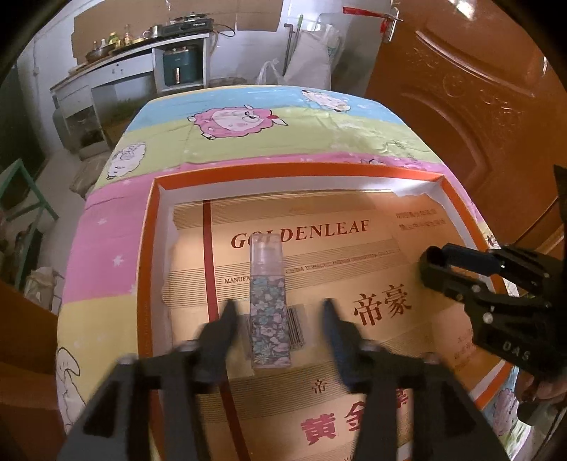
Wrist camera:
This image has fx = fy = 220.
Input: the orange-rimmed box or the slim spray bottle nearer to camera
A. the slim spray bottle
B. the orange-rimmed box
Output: A. the slim spray bottle
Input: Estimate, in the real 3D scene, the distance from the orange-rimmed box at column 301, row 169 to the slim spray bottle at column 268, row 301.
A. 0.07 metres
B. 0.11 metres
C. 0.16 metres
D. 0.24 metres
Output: B. 0.11 metres
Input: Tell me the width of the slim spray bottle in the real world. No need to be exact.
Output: 0.02 metres
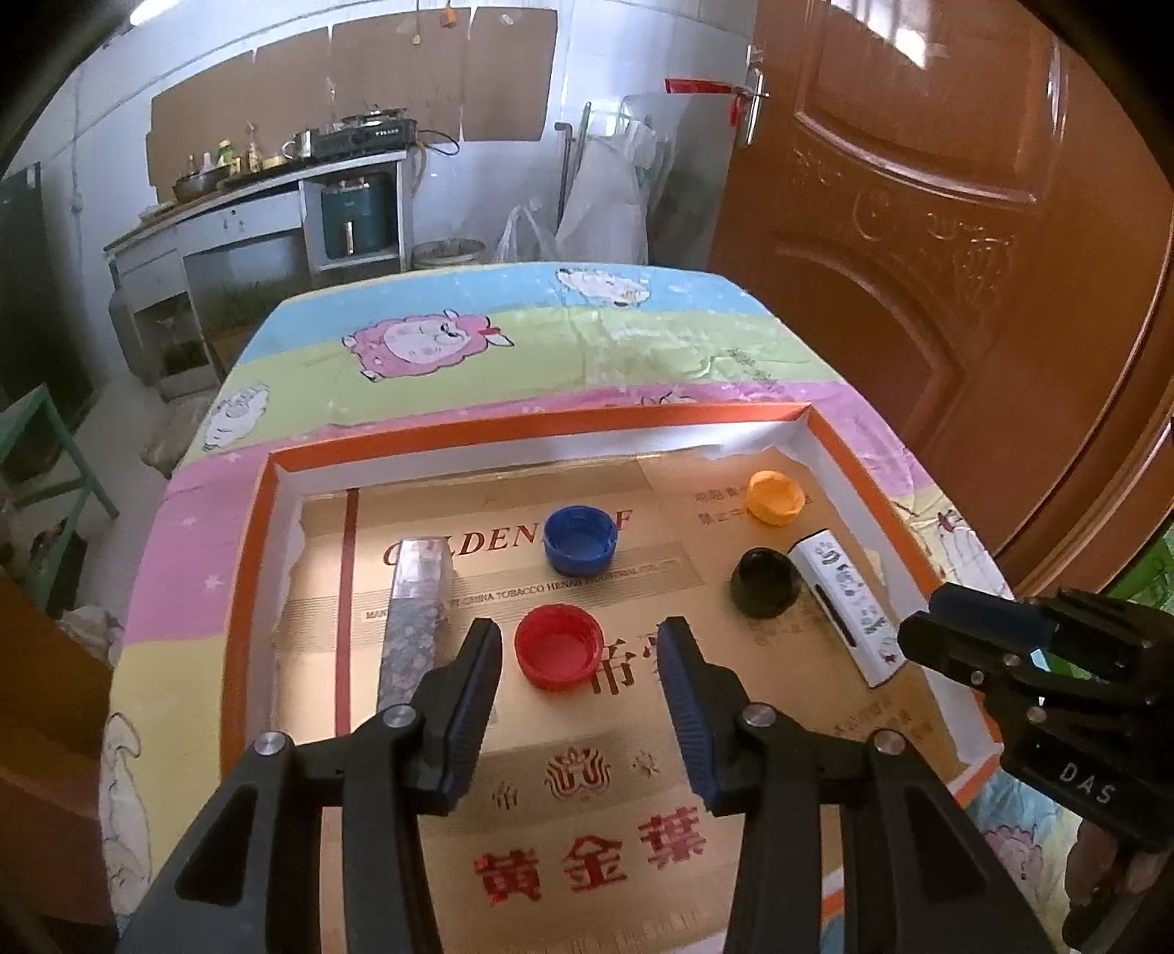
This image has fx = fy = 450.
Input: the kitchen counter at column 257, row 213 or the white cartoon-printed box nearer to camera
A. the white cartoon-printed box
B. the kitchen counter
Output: A. the white cartoon-printed box
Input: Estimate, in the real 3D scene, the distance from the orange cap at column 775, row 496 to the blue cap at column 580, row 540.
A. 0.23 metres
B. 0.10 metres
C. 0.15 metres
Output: B. 0.10 metres
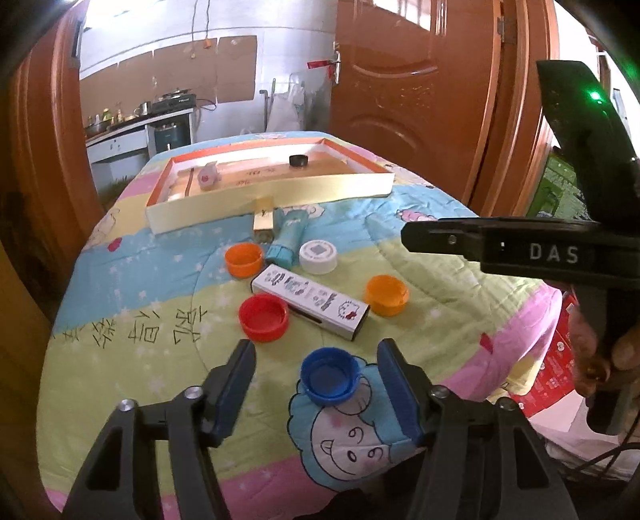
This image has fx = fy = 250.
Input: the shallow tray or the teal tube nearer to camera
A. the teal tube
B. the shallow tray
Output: A. the teal tube
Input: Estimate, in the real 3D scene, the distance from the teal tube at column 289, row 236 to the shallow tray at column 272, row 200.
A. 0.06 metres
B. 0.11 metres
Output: A. 0.06 metres
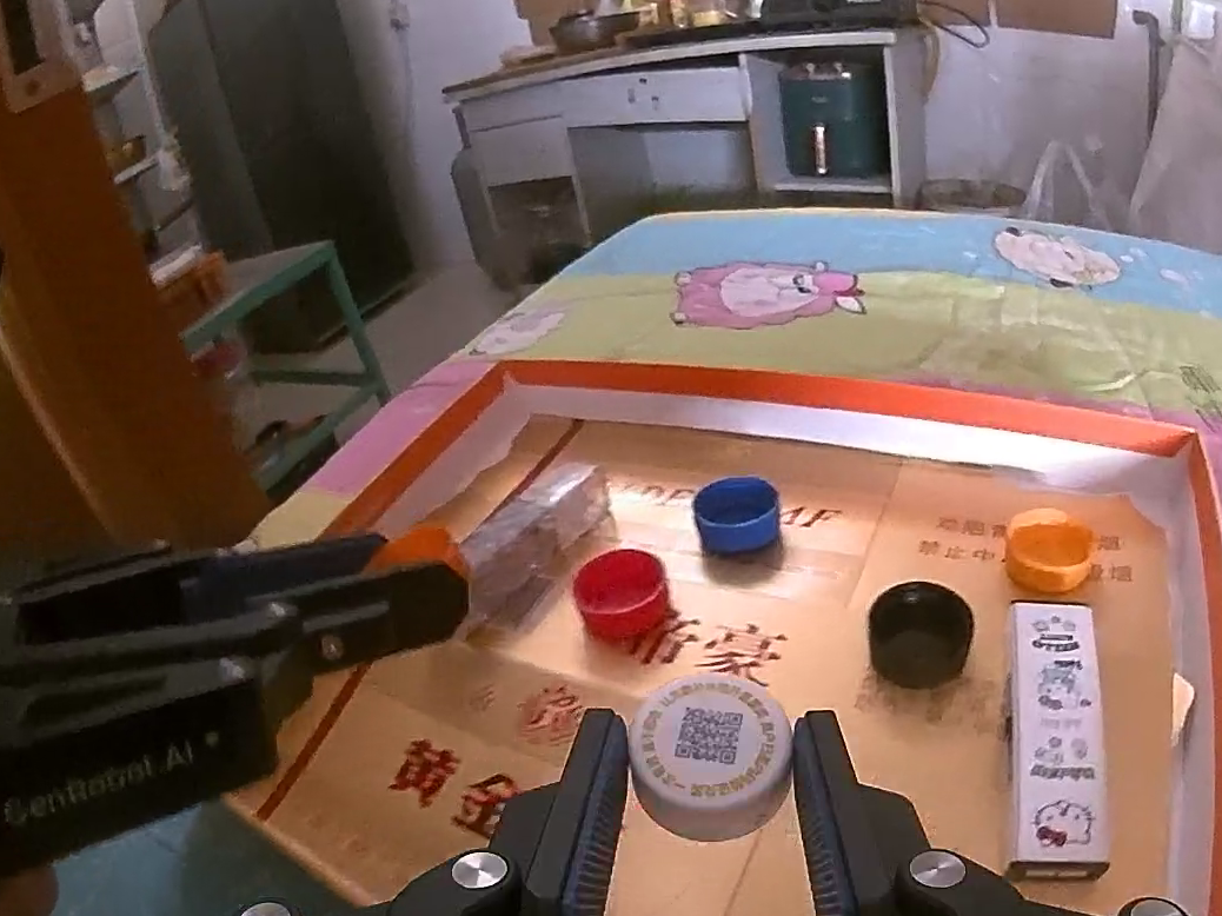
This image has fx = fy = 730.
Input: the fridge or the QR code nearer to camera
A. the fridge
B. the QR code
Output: B. the QR code
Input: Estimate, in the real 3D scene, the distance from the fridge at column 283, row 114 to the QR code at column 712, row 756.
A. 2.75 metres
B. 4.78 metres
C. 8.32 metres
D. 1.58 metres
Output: A. 2.75 metres
